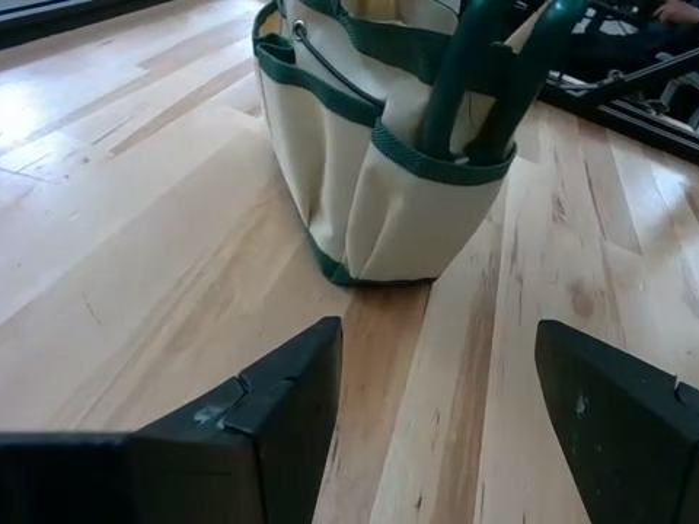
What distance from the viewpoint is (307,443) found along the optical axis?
0.080 metres

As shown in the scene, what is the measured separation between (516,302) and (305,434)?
0.883 ft

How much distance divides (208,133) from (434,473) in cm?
29.8

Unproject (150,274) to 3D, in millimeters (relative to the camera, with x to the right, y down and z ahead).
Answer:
(-106, 7, 267)

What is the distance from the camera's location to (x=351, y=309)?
0.280 meters

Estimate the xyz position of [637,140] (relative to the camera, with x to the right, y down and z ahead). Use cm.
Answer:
(41.3, -17.5, 63.6)

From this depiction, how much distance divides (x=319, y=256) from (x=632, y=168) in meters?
0.472

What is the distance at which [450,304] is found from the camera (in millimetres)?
302

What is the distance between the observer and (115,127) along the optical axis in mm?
357

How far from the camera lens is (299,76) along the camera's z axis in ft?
0.786

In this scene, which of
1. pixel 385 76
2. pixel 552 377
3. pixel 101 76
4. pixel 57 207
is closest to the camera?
pixel 552 377

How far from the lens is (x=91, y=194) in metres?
0.301

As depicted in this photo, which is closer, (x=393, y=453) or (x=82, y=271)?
(x=393, y=453)

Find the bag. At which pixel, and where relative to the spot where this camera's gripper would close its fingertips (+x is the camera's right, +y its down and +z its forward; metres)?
[367,175], offset (-0.012, -0.061, 0.115)

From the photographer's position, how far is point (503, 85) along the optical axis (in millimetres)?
185

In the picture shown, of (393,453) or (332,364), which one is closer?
(332,364)

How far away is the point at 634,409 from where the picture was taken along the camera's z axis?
6.5 centimetres

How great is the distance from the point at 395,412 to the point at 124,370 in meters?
0.128
